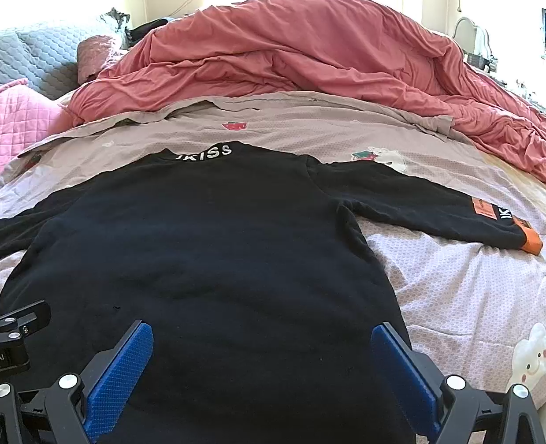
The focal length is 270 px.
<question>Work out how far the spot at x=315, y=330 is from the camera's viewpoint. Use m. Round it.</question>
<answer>Approximately 0.19 metres</answer>
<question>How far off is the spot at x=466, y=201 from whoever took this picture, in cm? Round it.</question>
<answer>Approximately 35 centimetres</answer>
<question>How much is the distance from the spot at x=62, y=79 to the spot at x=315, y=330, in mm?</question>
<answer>Approximately 1476 millimetres</answer>
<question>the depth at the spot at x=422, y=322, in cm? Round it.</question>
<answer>Approximately 19 centimetres</answer>
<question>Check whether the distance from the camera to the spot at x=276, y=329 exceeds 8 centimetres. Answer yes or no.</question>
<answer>Yes</answer>
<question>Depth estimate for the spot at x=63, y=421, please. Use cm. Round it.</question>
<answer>Approximately 4 centimetres</answer>
